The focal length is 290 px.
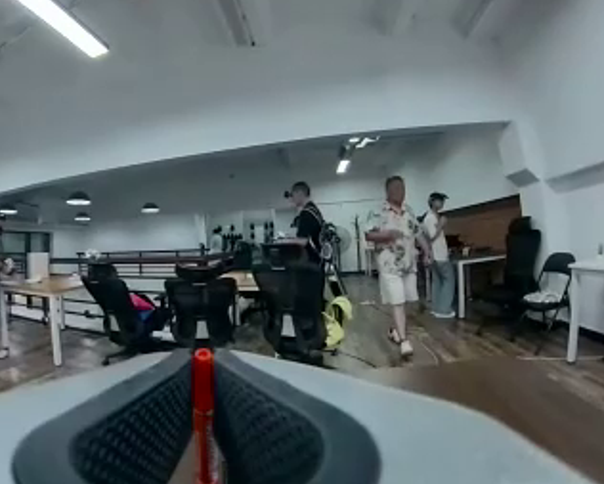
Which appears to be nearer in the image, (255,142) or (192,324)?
(192,324)

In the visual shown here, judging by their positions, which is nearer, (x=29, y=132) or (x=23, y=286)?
(x=23, y=286)

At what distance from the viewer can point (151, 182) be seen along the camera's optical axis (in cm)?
440.4

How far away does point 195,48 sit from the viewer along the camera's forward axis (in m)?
2.914

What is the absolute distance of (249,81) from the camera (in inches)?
116.04

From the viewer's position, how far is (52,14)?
1135mm

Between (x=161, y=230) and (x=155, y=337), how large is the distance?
7.979ft

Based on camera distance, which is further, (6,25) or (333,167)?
(333,167)

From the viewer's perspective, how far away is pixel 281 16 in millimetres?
2617

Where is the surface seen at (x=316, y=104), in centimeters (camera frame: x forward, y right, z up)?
(293.7, 21.2, 144.8)

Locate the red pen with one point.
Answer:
[203,435]

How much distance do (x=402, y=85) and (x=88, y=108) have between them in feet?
13.197

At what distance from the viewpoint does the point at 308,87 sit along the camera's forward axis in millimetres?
2938

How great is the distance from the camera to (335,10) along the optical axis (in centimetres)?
264.7

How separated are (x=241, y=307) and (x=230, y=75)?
11.222ft

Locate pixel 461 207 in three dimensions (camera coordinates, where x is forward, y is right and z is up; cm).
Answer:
(450.9, 249.9, 47.8)

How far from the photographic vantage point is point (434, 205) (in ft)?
12.670

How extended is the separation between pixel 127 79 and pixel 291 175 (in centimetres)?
342.8
